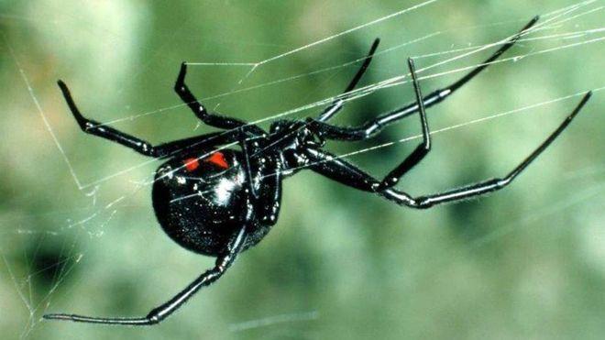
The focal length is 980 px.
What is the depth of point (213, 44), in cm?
8.3
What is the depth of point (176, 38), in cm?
8.2
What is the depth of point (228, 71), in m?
0.083
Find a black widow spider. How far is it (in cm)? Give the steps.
Position in the image: (253, 174)
Edge pixels: (44, 317), (587, 93)
Size in pixels = √((587 - 44)² + (317 - 93)²) = 587 px
Real size ≈ 3.8 cm
Distance from the camera = focal length · real size / size in pixels = 980 · 3.8 / 587 = 6.3 cm
